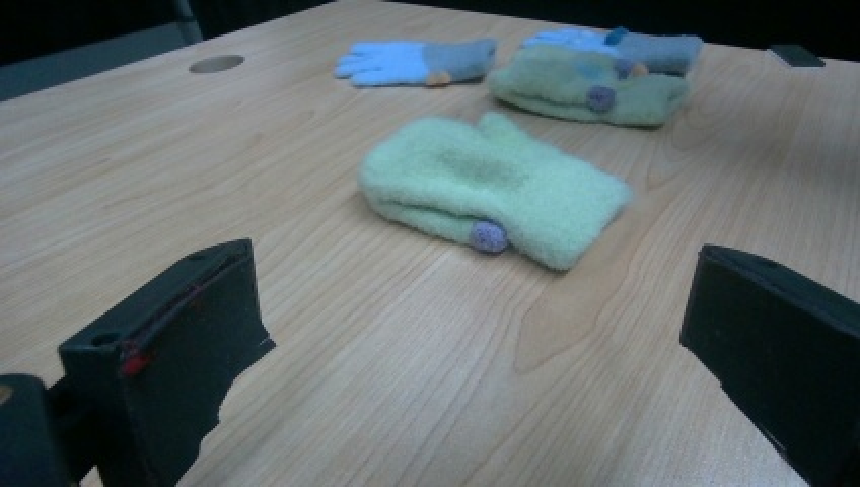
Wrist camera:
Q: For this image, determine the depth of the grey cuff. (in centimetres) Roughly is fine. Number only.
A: 33
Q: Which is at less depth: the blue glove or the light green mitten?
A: light green mitten
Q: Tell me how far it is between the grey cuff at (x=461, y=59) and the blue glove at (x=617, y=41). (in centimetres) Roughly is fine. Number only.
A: 13
